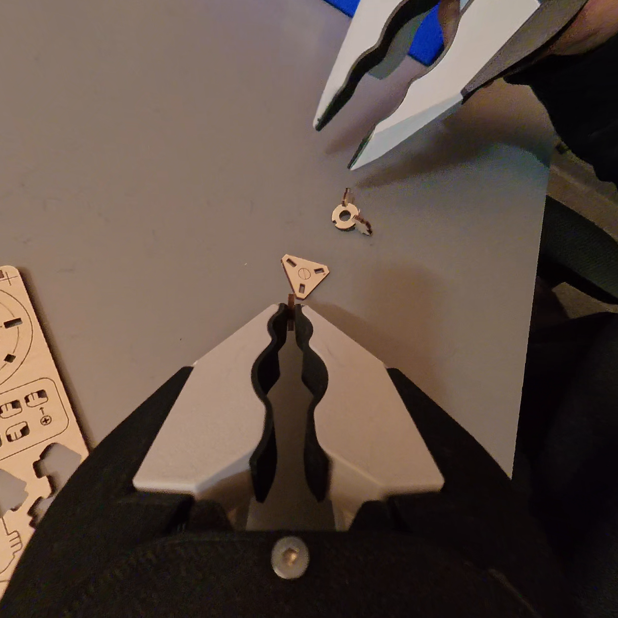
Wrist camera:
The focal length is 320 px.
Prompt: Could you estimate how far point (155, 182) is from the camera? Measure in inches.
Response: 7.6

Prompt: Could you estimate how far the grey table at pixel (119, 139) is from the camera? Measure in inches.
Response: 7.8

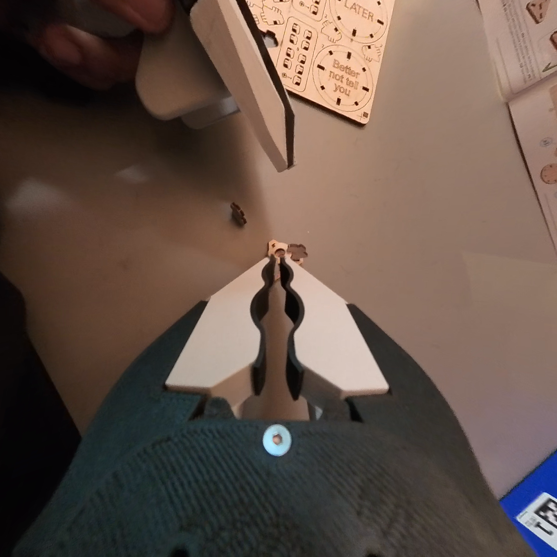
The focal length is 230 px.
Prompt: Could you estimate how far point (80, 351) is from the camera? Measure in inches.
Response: 5.7

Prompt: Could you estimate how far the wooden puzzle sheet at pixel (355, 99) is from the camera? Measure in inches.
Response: 7.6

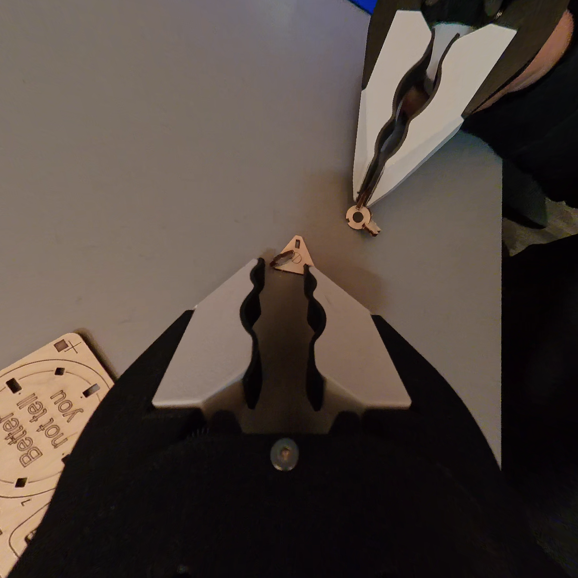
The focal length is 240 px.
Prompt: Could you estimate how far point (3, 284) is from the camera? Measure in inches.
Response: 4.5

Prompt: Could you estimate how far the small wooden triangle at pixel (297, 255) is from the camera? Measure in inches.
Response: 6.4

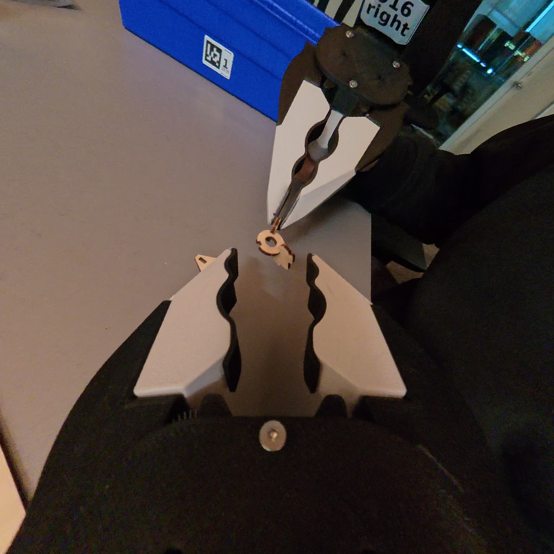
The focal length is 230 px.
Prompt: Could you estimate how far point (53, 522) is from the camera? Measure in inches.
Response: 1.6

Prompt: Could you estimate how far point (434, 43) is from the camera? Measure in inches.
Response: 64.4

